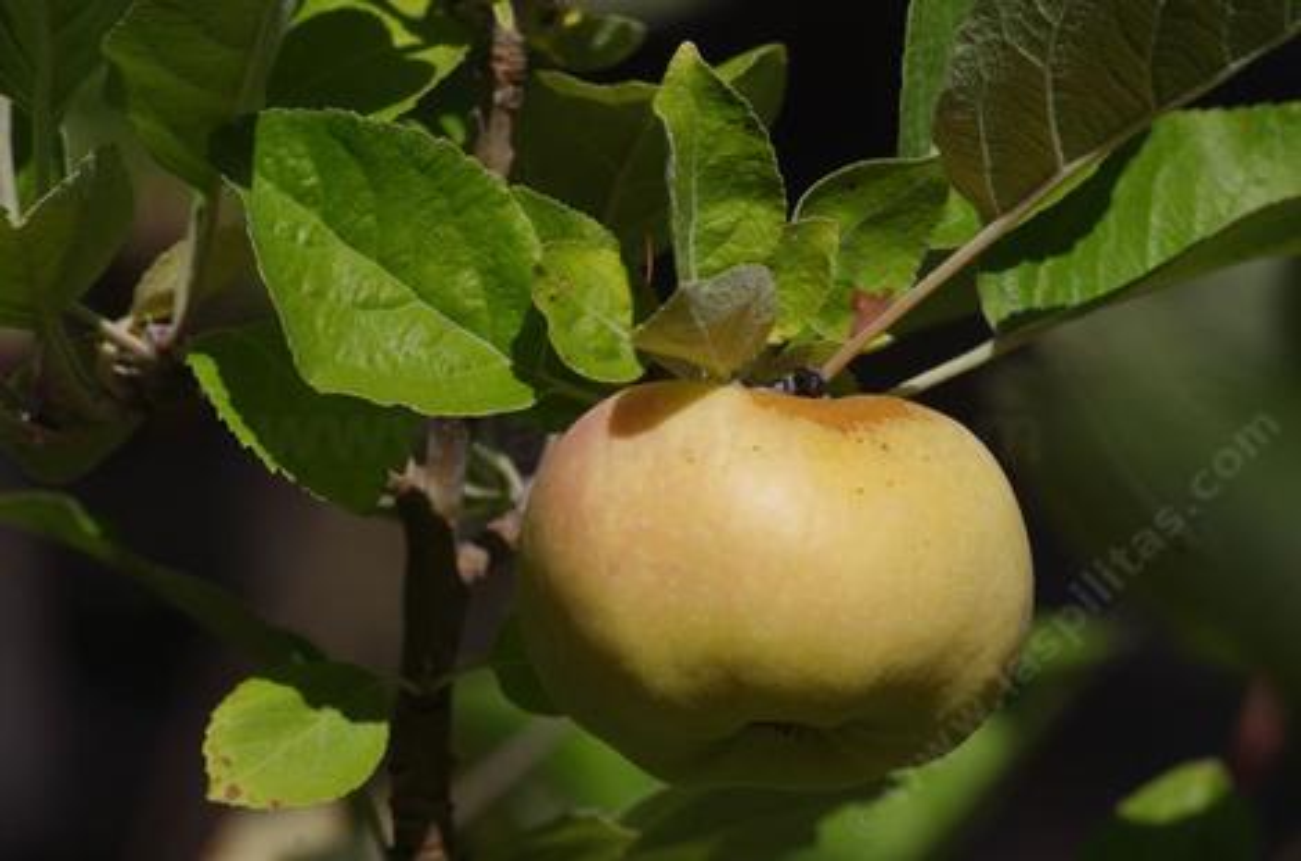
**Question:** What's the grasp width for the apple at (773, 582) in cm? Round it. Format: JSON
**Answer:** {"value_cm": 7}

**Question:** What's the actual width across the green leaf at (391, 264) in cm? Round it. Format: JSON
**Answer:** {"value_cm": 4}

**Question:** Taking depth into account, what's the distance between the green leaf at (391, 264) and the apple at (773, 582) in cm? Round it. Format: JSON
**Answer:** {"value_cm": 8}

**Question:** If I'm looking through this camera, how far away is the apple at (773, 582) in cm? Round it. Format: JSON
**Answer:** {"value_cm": 51}

